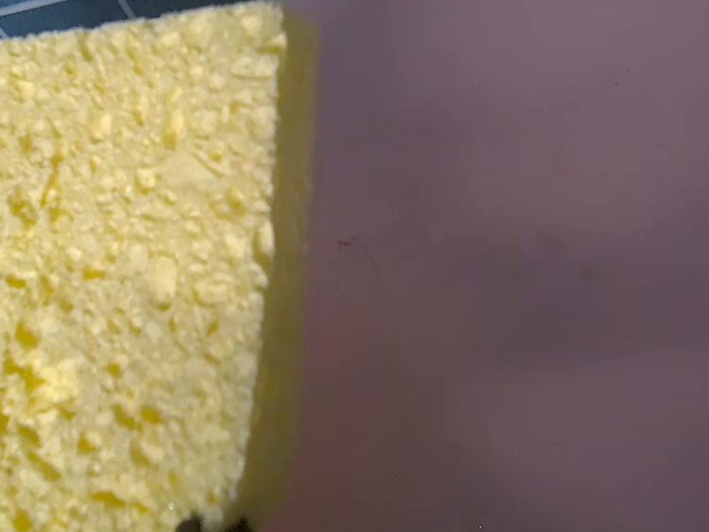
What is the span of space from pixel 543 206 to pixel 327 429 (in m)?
0.062

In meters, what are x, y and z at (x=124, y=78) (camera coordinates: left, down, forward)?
(0.036, -0.027, 0.092)

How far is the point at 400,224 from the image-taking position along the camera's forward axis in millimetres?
150

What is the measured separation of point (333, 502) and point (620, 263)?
0.068 m

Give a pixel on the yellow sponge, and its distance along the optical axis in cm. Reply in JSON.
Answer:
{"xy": [87, 361], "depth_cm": 9.0}

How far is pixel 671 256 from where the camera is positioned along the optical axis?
5.27 inches

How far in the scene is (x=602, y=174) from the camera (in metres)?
0.145

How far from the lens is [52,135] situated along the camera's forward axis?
9.2 centimetres

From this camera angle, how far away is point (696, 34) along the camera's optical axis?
0.513 ft

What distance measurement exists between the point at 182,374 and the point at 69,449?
21 mm

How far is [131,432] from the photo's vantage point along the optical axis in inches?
3.51

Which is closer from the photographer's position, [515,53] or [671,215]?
[671,215]

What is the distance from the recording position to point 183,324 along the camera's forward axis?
0.292ft

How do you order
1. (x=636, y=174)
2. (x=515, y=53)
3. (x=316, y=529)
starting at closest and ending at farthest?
1. (x=316, y=529)
2. (x=636, y=174)
3. (x=515, y=53)

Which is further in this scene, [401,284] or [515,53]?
[515,53]

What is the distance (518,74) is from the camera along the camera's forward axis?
6.40 inches

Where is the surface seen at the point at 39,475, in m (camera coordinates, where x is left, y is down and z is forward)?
(0.047, 0.030, 0.090)

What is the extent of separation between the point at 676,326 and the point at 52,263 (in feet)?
0.350
